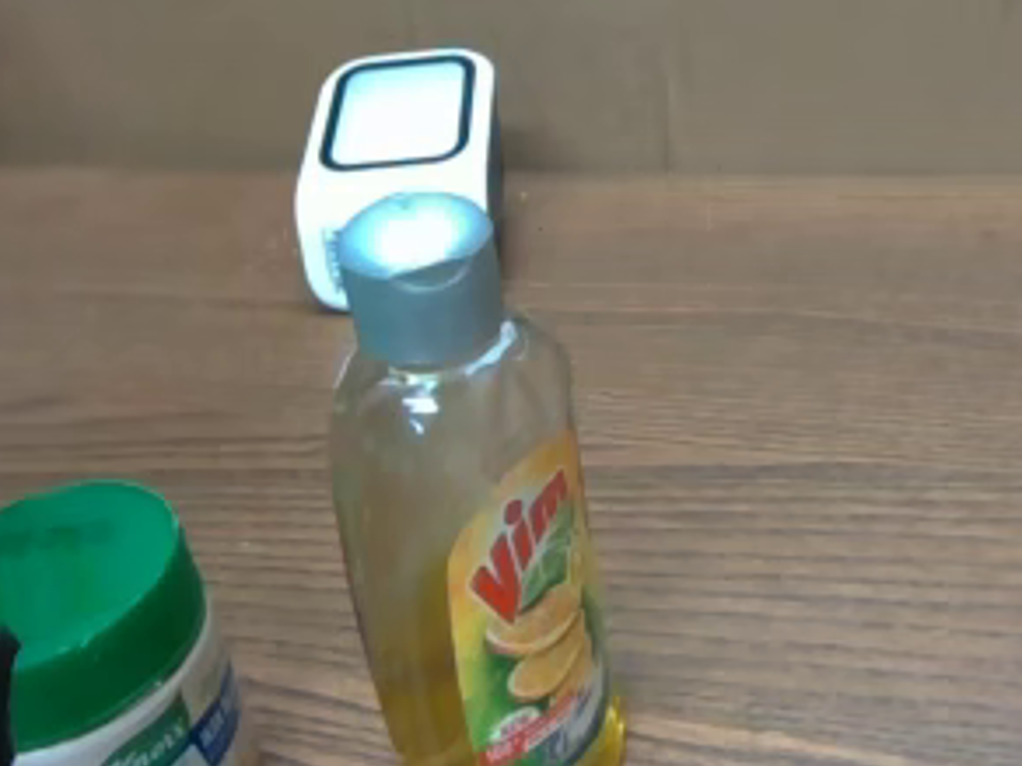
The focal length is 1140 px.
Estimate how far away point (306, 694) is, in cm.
33.0
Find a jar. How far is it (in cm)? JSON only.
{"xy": [71, 571], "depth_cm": 25.4}
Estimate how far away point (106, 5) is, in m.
0.708
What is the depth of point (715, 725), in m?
0.304
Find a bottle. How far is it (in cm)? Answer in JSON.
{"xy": [460, 505], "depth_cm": 22.4}
